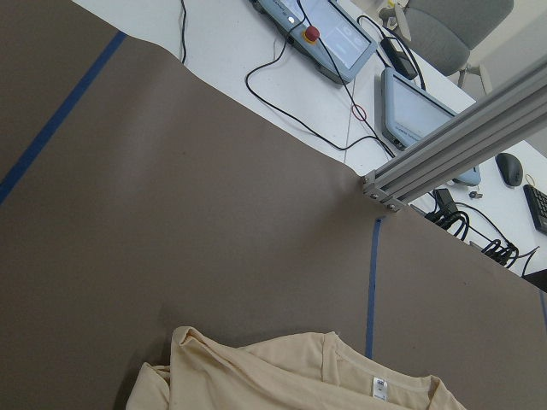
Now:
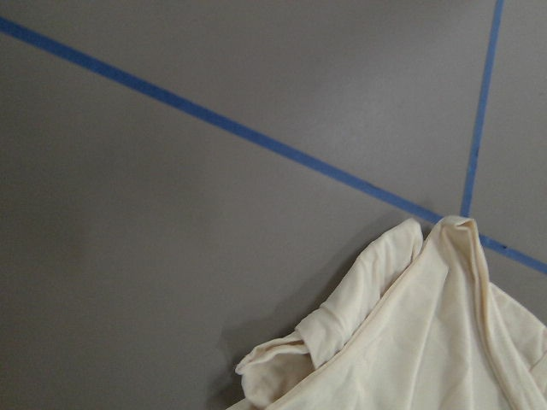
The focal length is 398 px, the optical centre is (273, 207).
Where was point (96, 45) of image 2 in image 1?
out of view
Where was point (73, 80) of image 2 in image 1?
out of view
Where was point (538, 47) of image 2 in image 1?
[405, 304]
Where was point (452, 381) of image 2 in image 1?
out of view
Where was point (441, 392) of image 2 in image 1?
out of view
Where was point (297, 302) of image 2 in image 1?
out of view
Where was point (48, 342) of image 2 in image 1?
out of view
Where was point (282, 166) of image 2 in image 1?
out of view
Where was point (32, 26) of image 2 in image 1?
out of view
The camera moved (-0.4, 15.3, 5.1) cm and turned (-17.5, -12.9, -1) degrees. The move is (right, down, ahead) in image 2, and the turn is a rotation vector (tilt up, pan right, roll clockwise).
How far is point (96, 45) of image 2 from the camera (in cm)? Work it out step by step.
In image 1: out of view, so can't triangulate
Estimated depth: about 27.3 cm
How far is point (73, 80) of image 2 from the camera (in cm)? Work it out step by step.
In image 1: out of view, so can't triangulate
Estimated depth: about 26.4 cm
